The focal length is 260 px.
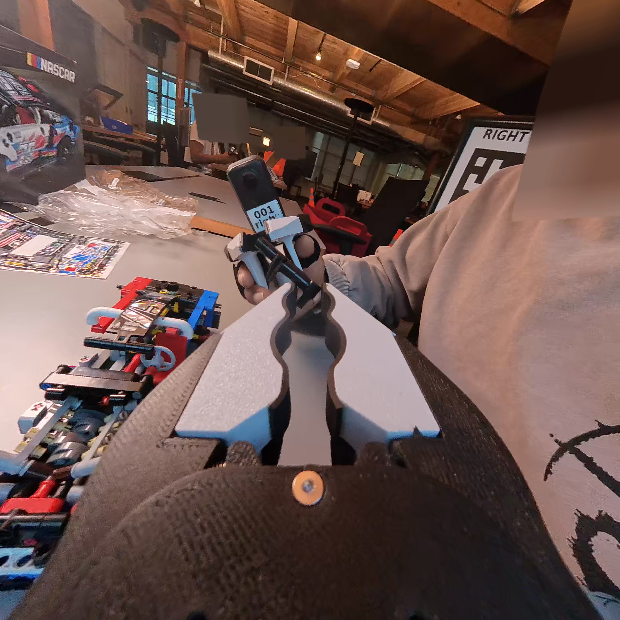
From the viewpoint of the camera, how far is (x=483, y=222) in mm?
308

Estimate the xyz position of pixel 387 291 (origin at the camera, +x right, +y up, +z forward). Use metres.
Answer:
(0.130, 0.031, 0.436)

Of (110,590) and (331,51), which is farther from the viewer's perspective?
(331,51)

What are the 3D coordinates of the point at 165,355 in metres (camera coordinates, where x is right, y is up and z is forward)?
(-0.116, -0.037, 0.208)

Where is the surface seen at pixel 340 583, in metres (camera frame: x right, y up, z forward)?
(0.005, -0.042, 0.039)

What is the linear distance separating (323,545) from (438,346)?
0.29 metres

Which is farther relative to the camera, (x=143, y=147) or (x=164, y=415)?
(x=143, y=147)

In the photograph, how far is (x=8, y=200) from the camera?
437 mm

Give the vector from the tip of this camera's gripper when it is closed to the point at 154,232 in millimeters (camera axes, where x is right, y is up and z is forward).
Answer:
(-291, 131, 334)

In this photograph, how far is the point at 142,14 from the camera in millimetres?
4562

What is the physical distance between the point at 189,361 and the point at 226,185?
1567 millimetres

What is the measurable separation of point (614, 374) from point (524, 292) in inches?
3.39

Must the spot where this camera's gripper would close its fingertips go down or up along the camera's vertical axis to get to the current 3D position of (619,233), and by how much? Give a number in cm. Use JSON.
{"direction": "up", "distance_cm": 4.3}

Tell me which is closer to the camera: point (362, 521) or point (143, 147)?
point (362, 521)

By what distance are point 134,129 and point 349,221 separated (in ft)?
12.18

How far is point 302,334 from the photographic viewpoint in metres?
0.38

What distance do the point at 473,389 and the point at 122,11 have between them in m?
7.41

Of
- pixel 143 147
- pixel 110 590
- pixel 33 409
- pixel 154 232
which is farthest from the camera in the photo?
pixel 143 147

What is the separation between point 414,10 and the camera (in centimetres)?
296.8

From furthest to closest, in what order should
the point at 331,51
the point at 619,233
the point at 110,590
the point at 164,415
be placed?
the point at 331,51 > the point at 619,233 > the point at 164,415 > the point at 110,590

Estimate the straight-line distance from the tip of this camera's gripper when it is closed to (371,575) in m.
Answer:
0.13

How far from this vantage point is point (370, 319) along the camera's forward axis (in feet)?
0.34

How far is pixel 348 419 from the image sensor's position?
0.227 ft

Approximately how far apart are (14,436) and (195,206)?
61.8 cm

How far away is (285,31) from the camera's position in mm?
4777

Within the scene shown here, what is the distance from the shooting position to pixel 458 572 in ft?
0.13

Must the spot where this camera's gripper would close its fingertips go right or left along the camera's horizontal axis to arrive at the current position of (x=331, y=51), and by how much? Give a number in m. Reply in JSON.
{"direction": "right", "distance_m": 0.397}
